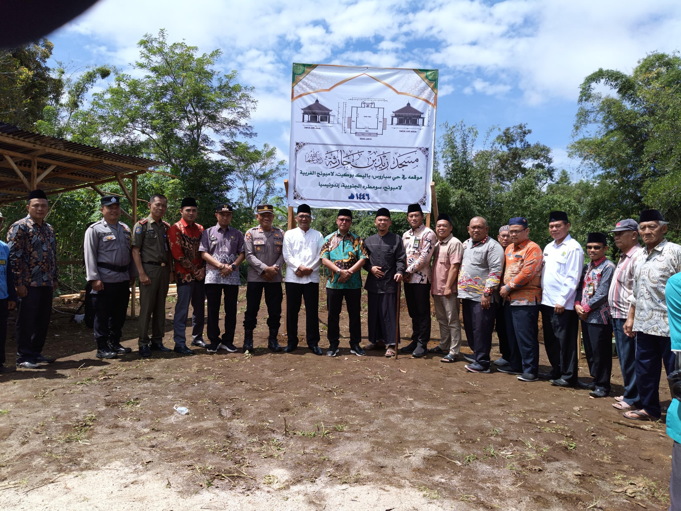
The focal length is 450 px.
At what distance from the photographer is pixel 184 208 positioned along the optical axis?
5.79 m

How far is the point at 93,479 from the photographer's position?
263 centimetres

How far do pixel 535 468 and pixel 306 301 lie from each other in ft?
11.3

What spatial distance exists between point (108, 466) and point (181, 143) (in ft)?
71.4

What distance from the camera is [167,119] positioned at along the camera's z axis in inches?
904

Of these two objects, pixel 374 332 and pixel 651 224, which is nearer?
pixel 651 224

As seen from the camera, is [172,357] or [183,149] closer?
[172,357]

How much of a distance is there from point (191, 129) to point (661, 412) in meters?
23.2

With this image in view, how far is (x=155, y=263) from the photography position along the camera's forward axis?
5.61 meters

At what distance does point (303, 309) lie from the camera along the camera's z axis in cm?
974

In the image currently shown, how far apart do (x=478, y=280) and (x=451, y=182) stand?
11.5 metres

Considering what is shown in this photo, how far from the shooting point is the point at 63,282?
11461mm

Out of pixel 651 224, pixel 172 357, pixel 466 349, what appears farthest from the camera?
pixel 466 349

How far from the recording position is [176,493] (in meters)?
2.51

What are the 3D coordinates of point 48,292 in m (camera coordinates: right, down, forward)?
(-3.29, 0.41, 5.12)

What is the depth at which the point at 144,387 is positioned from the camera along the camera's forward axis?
4.37 metres

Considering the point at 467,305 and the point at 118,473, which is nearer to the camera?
the point at 118,473

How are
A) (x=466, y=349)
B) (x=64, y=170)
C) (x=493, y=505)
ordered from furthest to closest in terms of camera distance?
(x=64, y=170) → (x=466, y=349) → (x=493, y=505)

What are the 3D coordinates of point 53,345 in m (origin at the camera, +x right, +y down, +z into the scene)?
(-4.01, 1.25, 6.35)

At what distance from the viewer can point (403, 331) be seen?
7.95 metres

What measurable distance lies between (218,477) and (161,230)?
3753mm

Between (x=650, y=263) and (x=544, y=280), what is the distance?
113cm

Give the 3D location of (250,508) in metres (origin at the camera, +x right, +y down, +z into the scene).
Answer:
(-0.48, 1.34, 2.41)
